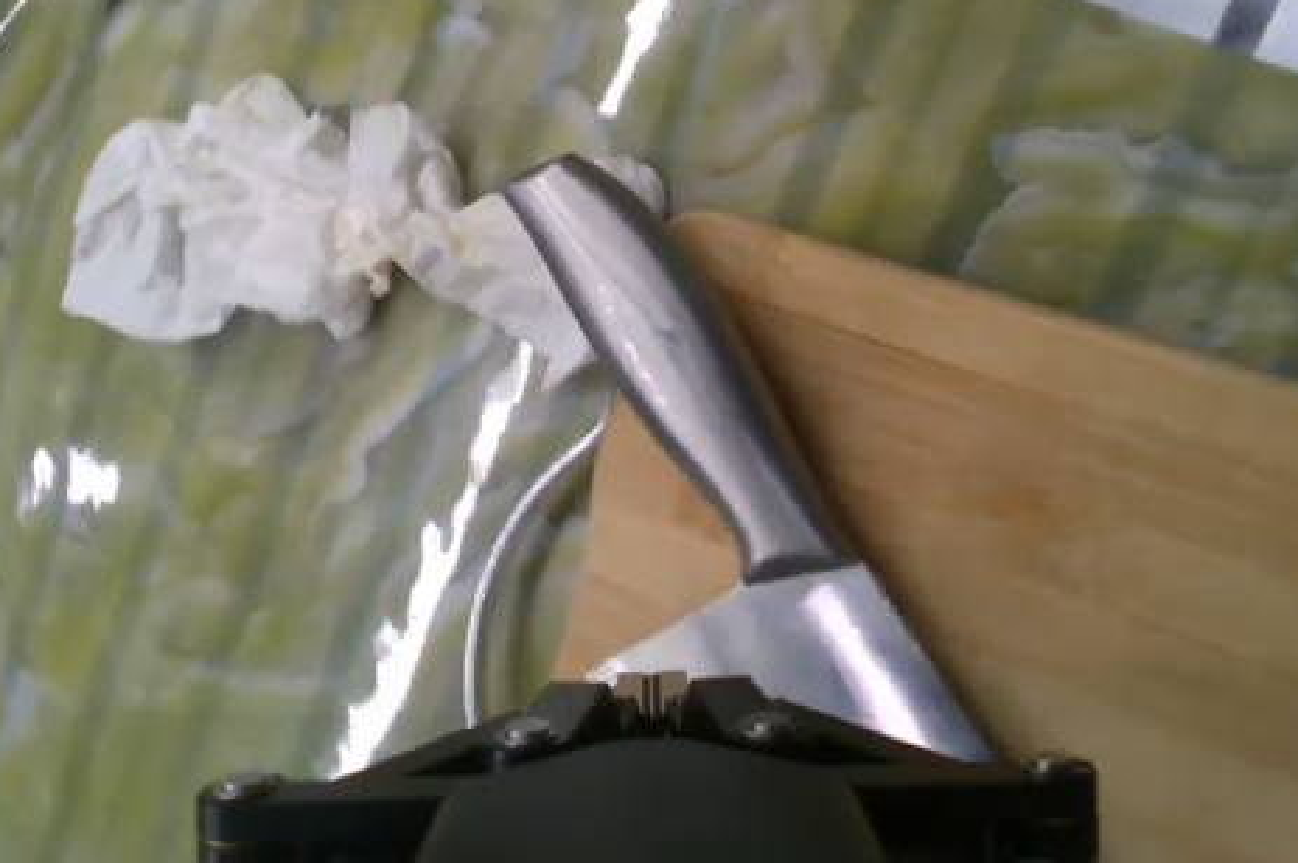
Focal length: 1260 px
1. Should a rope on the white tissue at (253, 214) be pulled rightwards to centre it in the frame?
yes
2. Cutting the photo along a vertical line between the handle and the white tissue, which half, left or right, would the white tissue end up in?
left
